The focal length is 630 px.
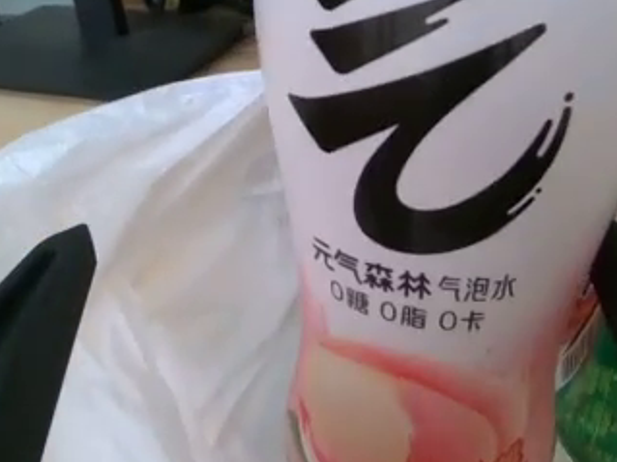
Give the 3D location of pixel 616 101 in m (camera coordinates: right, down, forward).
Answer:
(0.035, -0.014, 0.073)

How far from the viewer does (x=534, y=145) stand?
0.075 m

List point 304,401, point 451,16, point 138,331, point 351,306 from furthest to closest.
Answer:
1. point 138,331
2. point 304,401
3. point 351,306
4. point 451,16

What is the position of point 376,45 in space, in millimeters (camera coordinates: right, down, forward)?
(7, -20, 72)

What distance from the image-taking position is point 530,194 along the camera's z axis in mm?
79

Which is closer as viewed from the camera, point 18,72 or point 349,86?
point 349,86

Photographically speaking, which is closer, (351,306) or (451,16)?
(451,16)

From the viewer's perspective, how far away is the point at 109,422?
5.98 inches

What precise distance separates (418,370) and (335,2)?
2.17 inches

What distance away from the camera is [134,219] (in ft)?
0.613

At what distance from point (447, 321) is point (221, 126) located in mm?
127

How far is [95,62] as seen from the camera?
47.8 cm

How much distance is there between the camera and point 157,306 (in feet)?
0.630

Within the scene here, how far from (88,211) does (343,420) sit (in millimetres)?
102

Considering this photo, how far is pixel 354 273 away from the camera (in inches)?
3.59

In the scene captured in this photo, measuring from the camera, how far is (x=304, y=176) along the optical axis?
8.9 cm

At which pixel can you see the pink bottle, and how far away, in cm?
(457, 252), 8.4 cm
